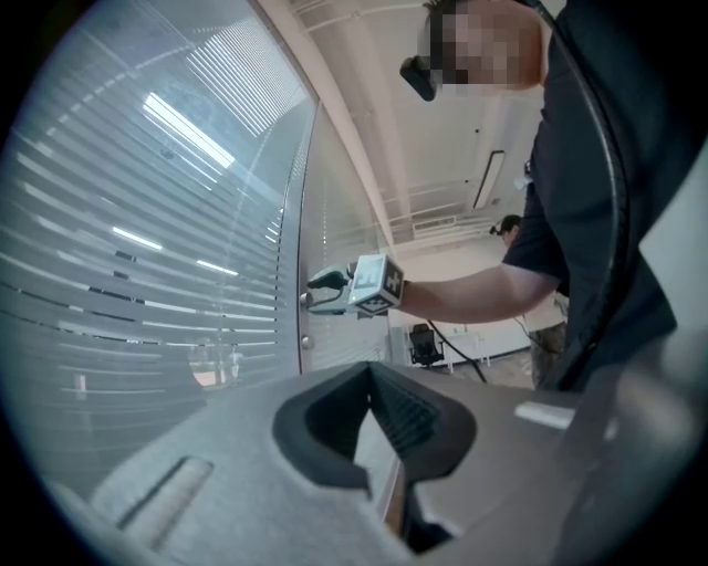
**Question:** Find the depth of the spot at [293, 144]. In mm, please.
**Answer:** 437 millimeters.

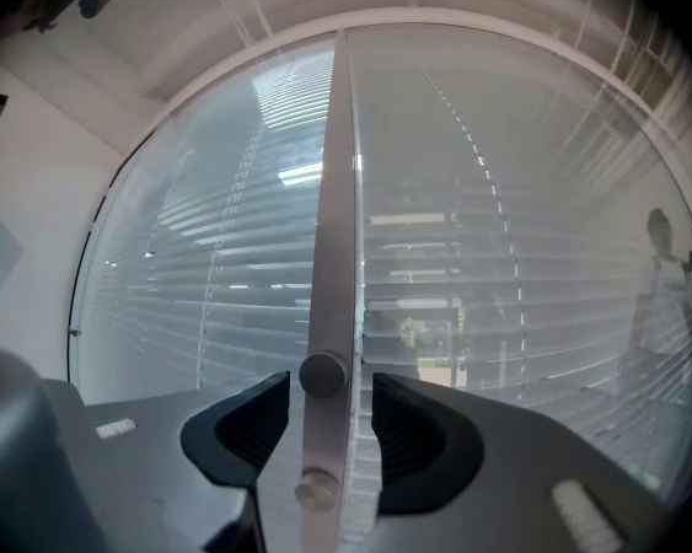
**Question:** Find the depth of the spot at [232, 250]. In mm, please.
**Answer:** 189 millimeters.

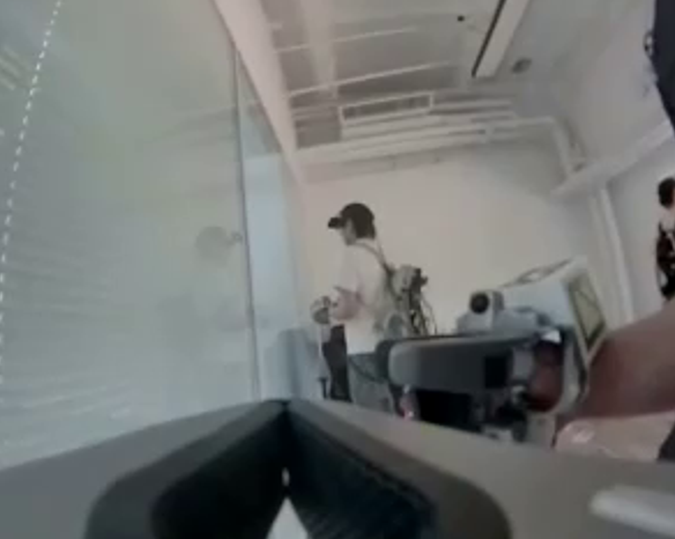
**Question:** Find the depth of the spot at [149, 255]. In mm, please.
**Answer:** 554 millimeters.

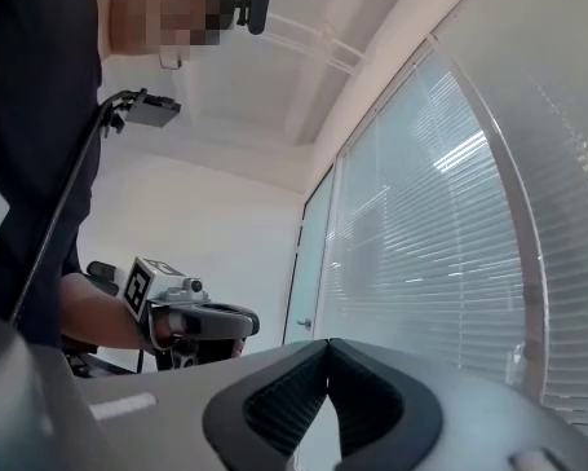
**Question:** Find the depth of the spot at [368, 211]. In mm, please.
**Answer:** 813 millimeters.

